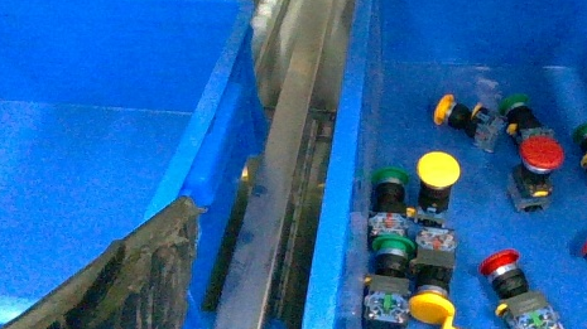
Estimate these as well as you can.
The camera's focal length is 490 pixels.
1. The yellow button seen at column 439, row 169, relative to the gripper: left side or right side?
right
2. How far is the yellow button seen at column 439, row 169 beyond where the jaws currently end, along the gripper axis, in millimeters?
282 millimeters
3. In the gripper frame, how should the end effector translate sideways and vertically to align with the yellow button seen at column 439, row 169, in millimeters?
right: 64 millimeters; down: 205 millimeters
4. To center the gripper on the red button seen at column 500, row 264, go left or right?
right
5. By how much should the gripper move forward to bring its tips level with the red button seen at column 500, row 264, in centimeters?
22.3 centimeters
